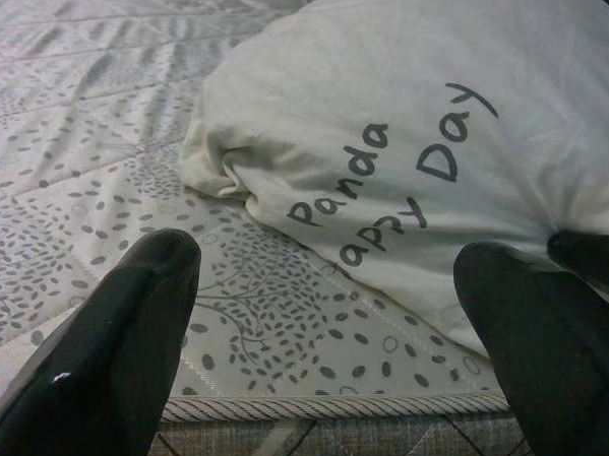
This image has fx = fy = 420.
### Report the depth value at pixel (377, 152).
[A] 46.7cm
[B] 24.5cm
B

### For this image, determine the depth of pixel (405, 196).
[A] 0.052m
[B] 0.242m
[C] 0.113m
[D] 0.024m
B

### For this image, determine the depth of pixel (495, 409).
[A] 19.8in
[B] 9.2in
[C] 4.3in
B

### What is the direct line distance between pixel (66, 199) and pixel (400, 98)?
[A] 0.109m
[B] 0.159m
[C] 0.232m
C

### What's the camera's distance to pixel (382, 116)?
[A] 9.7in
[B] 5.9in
A

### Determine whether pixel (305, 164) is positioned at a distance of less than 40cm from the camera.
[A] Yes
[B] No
A

